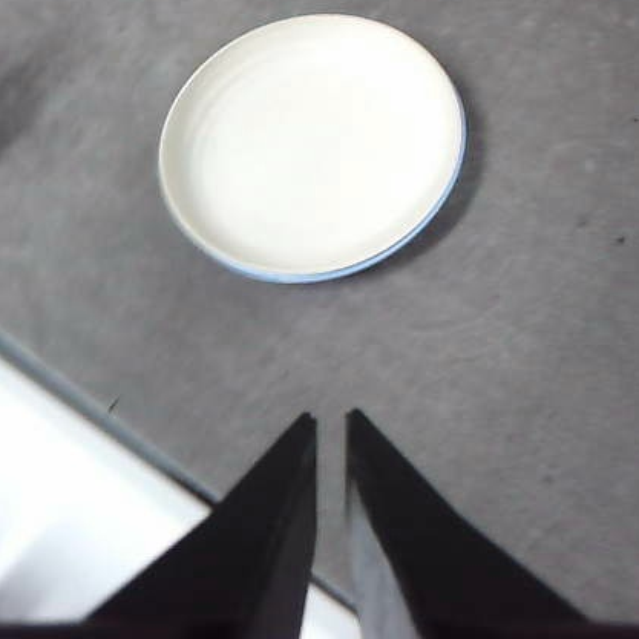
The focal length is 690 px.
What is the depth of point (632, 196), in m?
0.424
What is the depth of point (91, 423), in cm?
44.1
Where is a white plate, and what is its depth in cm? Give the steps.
Location: (313, 140)
Edge pixels: (206, 252), (415, 43)
Span in the image = sqrt((415 - 206)**2 + (252 - 43)**2) = 296 px
Real span ~ 20.1 cm
Distance from the camera = focal length * real span / span in the image = 690 * 20.1 / 296 = 46.9 cm
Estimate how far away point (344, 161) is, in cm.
47.0
